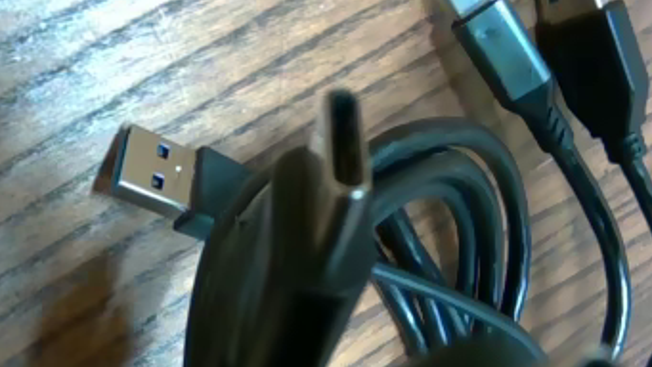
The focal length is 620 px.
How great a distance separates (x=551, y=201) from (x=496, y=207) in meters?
0.032

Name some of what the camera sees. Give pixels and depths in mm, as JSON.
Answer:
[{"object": "grey-tipped plug", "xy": [498, 29], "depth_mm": 139}, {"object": "silver plug", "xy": [146, 176], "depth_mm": 100}, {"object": "black plug", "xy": [589, 14], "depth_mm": 147}]

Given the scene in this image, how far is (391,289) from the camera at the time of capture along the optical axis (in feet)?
0.445

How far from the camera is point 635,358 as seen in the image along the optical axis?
0.669 ft

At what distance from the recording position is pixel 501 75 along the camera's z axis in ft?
0.473

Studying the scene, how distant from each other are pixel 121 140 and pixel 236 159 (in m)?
0.022

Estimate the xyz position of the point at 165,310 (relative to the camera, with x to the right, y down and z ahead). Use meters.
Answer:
(-0.029, 0.023, 0.108)

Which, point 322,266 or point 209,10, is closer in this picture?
point 322,266

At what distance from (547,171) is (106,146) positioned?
0.372 feet

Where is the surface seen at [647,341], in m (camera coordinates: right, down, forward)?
(0.098, 0.050, 0.206)

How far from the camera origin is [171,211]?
4.13 inches

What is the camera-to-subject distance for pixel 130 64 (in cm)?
10.1

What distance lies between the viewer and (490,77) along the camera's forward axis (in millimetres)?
145

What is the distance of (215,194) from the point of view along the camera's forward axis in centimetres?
10.8

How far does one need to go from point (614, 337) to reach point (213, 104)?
130mm

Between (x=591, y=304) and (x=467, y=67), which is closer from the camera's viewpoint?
(x=467, y=67)

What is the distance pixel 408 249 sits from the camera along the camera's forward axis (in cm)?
13.5
